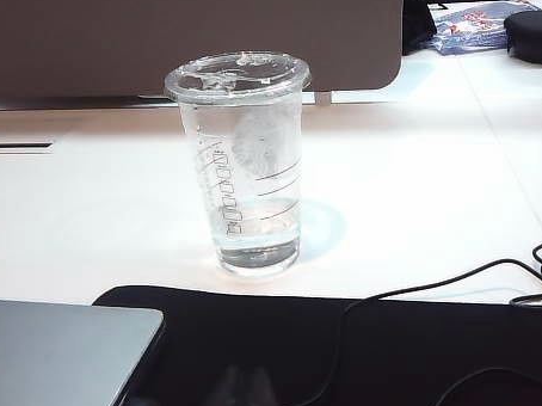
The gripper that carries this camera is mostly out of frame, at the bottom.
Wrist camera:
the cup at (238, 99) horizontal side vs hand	left
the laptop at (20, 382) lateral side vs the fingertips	left
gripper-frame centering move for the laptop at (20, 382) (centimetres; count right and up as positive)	[-14.2, -16.1]
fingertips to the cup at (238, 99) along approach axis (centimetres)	24.2
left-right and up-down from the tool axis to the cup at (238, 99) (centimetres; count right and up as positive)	[-3.3, -4.7]
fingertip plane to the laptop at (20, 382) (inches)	5.0
